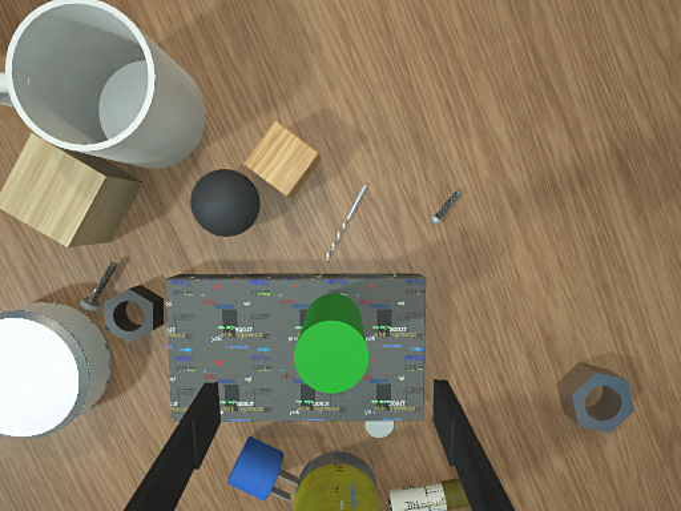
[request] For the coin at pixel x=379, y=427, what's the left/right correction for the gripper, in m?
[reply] 0.033 m right.
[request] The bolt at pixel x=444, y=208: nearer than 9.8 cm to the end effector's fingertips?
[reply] No.
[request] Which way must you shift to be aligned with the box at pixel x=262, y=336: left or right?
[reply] Left.
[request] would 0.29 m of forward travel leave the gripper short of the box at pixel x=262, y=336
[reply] No.
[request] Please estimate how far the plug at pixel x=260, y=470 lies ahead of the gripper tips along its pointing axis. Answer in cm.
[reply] Around 11.4 cm.
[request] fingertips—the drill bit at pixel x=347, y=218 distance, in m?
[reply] Around 0.166 m.
